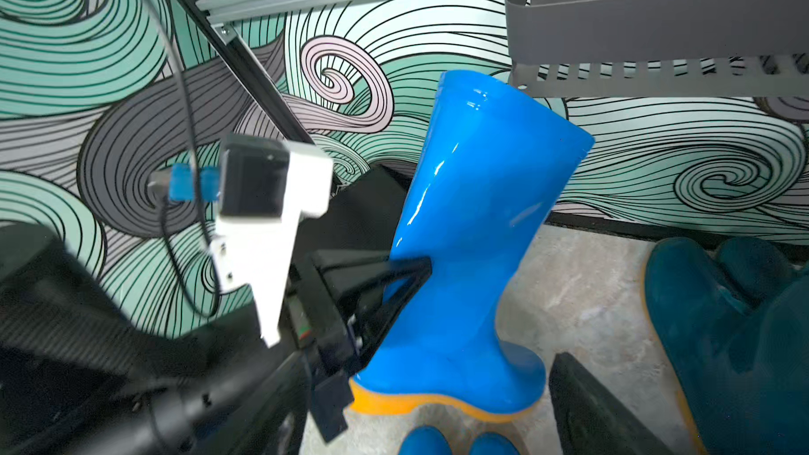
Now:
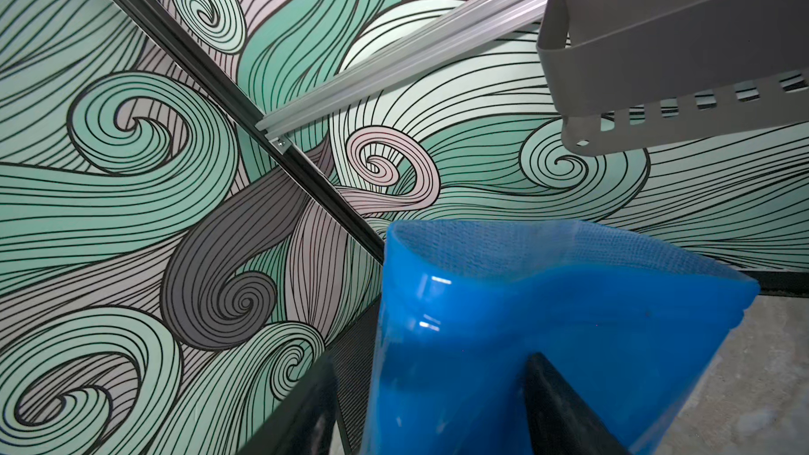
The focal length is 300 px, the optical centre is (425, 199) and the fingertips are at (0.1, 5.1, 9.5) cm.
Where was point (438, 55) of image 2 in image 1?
out of view
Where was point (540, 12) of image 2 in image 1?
out of view
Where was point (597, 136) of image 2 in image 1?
[533, 83]
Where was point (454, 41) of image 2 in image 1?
out of view
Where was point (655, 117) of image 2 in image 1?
[574, 75]
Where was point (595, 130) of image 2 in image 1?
[533, 77]
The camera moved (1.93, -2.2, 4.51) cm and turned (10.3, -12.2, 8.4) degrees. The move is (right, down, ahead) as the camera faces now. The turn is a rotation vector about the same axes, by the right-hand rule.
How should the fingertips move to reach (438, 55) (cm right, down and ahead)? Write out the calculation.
Match in image 1: out of view, so can't triangulate
Depth: about 29.2 cm
Right of the camera: about 1.3 cm
Down from the camera: about -13.0 cm
From the fingertips = (right, down, depth) - fingertips = (1.3, -13.0, 29.2) - (0.1, 5.1, 9.5) = (1.2, -18.1, 19.7) cm
Is that point where the fingertips would close? no
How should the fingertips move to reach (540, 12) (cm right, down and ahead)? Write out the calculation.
Match in image 1: out of view, so can't triangulate
Depth: about 23.8 cm
Right of the camera: about 9.1 cm
Down from the camera: about -13.9 cm
From the fingertips = (right, down, depth) - fingertips = (9.1, -13.9, 23.8) - (0.1, 5.1, 9.5) = (9.0, -19.0, 14.3) cm
Is that point where the fingertips would close? no
